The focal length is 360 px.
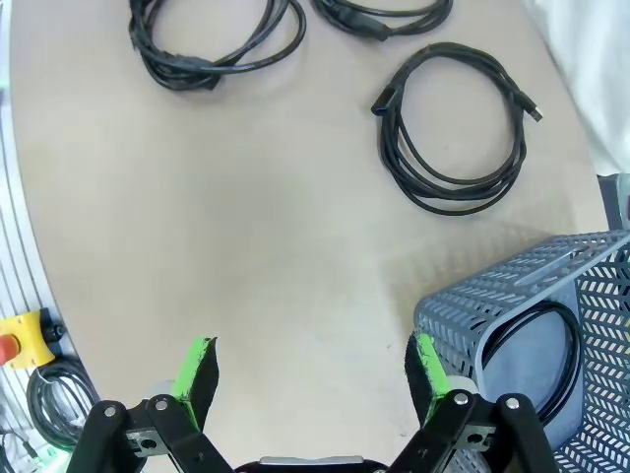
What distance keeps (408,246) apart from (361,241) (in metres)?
0.04

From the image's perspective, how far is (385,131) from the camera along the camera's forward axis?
288 mm

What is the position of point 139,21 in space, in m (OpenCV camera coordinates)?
(-0.162, -0.206, 0.255)

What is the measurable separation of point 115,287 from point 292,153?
194 mm

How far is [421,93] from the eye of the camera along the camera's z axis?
0.989 feet

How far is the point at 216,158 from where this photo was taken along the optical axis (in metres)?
0.28

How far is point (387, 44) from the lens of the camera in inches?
11.67

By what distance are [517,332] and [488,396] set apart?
73mm

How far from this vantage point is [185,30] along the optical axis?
275 millimetres

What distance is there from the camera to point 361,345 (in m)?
0.30

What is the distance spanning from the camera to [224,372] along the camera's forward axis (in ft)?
0.95

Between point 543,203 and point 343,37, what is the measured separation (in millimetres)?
263

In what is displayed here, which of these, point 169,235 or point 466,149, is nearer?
point 169,235

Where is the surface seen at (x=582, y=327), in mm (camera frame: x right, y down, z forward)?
(315, 98, 328)

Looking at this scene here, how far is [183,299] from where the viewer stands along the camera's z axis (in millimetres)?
285

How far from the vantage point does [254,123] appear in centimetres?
28.6

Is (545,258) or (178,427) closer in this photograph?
(178,427)

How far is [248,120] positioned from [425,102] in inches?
6.38

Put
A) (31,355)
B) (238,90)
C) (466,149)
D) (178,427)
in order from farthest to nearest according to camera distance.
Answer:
1. (31,355)
2. (466,149)
3. (238,90)
4. (178,427)

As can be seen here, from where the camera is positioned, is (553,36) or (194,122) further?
(553,36)

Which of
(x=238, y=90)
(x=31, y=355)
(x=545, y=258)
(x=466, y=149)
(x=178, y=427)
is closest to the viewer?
(x=178, y=427)

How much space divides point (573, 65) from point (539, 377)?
364mm

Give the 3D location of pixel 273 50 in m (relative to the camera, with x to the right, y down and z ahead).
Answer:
(-0.038, -0.173, 0.286)
